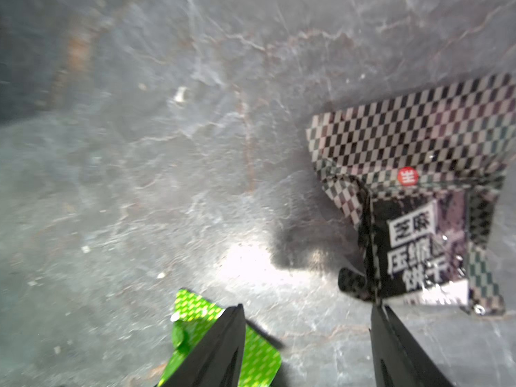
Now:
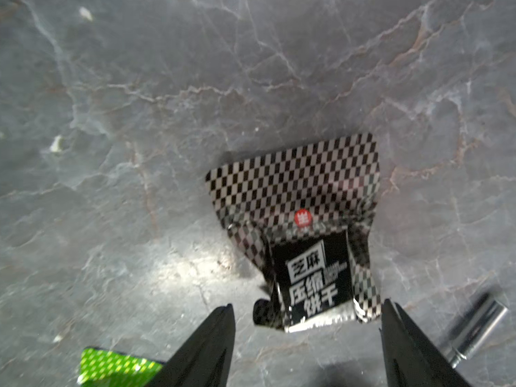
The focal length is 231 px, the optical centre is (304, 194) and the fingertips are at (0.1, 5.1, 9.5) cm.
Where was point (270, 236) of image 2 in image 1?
[371, 191]
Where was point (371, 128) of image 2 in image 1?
[507, 70]
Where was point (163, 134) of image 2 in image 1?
[269, 83]
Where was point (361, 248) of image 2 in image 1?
[481, 220]
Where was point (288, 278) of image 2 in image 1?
[388, 240]
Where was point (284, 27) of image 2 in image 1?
out of view
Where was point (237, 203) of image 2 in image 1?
[334, 156]
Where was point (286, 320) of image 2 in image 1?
[380, 290]
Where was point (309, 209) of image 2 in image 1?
[416, 167]
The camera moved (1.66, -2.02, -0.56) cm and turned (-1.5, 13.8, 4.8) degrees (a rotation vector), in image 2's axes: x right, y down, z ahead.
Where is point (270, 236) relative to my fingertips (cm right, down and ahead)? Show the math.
Match in image 1: (371, 191)
Lens distortion: small
Corrected for the turn = (371, 191) rotated by (1.5, -13.8, -4.8) degrees = (313, 182)
Shift in y = 182 - 236 = -54 px
Pixels from centre = 182 - 194 = -12 px
Depth = (focal length * move down - pixels from centre * move ahead) / shift = (231 * (-2.02) - (-12) * (-0.56)) / (-54) = (-466.62 - 6.72) / (-54) = -473.34 / (-54) = 8.8 cm
Right of the camera = (x - centre x) * depth / focal length = (270 - 304) * 8.8 / 231 = -1.3 cm
Down from the camera = (y - centre y) * depth / focal length = (236 - 194) * 8.8 / 231 = 1.6 cm
Offset = (right, down, depth) - fingertips = (-1.3, 1.6, 8.8) - (0.1, 5.1, 9.5) = (-1.4, -3.5, -0.7) cm
Between the fingers? no
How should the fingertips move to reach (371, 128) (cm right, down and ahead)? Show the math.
Match in image 1: (507, 70)
Lens distortion: small
Corrected for the turn = (507, 70) rotated by (1.5, -13.8, -4.8) degrees = (417, 69)
Shift in y = 69 - 128 = -59 px
Pixels from centre = 69 - 194 = -125 px
Depth = (focal length * move down - pixels from centre * move ahead) / shift = (231 * (-2.02) - (-125) * (-0.56)) / (-59) = (-466.62 - 70) / (-59) = -536.62 / (-59) = 9.1 cm
Right of the camera ≈ 2.7 cm
Down from the camera ≈ -2.4 cm
Offset = (right, down, depth) - fingertips = (2.7, -2.4, 9.1) - (0.1, 5.1, 9.5) = (2.6, -7.5, -0.4) cm
Between the fingers? no
